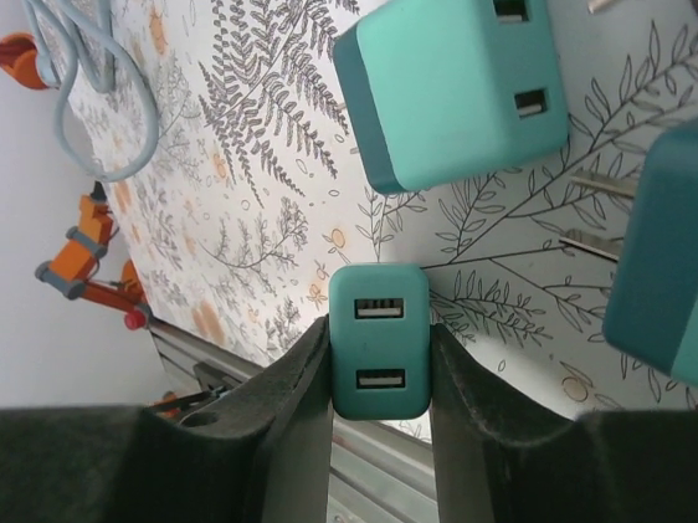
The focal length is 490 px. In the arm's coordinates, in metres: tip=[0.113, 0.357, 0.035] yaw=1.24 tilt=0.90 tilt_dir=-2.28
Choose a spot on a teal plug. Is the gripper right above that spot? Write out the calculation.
Teal plug: pixel (380, 319)
Going straight down, the gripper lands at: (442, 302)
Error right in the picture ~ 0.013 m, after correcting for the viewing angle (in raw pixels, the point is left of the landing spot)
Error up in the picture ~ 0.019 m, after correcting for the viewing angle (in raw pixels, the point is below the landing spot)
Picture right, in the arm's axes = (cos(yaw), sin(yaw)) = (cos(1.24), sin(1.24)) = (0.325, 0.946)
Picture up, in the arm's axes = (-sin(yaw), cos(yaw)) = (-0.946, 0.325)
Move = error right * picture right + error up * picture up = 0.013 * (0.325, 0.946) + 0.019 * (-0.946, 0.325) = (-0.014, 0.018) m
New position = tip + move = (0.113, 0.357) + (-0.014, 0.018) = (0.099, 0.375) m
Distance to move = sqrt((-0.014)**2 + 0.018**2) = 0.023 m
Lined up (within 0.02 m)? 0.023 >= 0.02, so no
